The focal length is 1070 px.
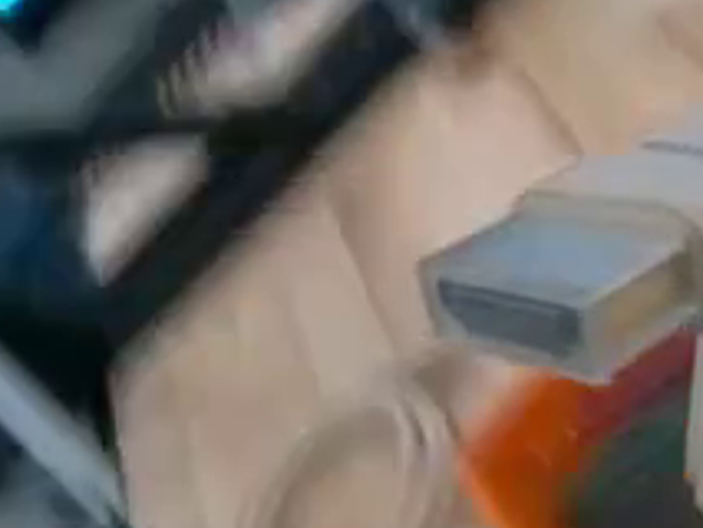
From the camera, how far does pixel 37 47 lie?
43.85 inches

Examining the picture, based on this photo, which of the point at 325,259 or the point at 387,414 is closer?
the point at 387,414

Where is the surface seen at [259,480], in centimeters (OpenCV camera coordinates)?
(-4.5, 11.2, 57.5)

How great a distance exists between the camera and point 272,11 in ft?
2.726

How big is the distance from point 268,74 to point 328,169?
0.472 feet

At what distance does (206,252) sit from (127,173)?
0.164 m

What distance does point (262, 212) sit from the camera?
2.310 ft

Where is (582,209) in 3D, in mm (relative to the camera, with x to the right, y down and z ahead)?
(17, -4, 76)

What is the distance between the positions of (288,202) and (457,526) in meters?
0.288

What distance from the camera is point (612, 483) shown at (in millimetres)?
332

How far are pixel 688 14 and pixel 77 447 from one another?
42.4cm

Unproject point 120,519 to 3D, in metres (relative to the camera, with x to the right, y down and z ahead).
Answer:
(-0.126, 0.147, 0.652)

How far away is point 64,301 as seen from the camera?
75.2 centimetres

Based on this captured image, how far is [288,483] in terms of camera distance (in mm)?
548

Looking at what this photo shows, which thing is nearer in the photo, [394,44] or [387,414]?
[387,414]

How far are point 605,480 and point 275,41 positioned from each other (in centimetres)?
53.6

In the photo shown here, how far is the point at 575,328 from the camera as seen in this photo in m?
0.067

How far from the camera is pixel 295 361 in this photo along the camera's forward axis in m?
0.602

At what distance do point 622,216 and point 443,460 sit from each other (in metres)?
0.408

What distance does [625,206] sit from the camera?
0.243ft
